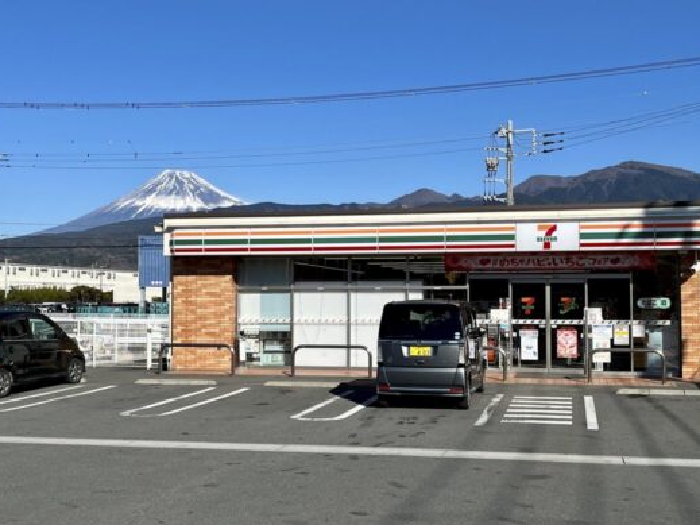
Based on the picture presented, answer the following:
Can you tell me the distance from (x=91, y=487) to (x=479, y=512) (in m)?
3.73

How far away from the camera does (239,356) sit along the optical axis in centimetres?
2044

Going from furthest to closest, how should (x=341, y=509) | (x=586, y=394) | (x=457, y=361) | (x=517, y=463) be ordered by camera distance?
(x=586, y=394) > (x=457, y=361) > (x=517, y=463) > (x=341, y=509)

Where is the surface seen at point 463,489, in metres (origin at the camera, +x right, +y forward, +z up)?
(1.09, 7.66, -2.19)

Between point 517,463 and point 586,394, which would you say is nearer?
point 517,463

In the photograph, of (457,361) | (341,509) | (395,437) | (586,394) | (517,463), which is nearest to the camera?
(341,509)

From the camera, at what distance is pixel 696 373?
58.7ft

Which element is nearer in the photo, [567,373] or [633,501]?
[633,501]

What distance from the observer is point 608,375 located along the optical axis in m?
18.3

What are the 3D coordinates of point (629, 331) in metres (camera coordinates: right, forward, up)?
(6.51, 18.42, -1.60)

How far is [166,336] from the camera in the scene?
26.9m

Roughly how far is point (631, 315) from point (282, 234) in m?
8.56

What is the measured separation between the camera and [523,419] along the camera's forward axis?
1228 centimetres

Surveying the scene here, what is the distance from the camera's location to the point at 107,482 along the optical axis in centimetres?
797

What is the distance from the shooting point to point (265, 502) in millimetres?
7118

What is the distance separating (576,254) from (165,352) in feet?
36.1

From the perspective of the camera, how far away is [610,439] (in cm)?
1055

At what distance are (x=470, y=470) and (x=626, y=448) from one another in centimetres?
252

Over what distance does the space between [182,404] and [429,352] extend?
4649 mm

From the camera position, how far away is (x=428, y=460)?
357 inches

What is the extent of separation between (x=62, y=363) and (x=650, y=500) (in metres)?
13.1

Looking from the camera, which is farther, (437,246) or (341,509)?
(437,246)

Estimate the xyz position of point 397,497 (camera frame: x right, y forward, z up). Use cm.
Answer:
(44, 733, -216)
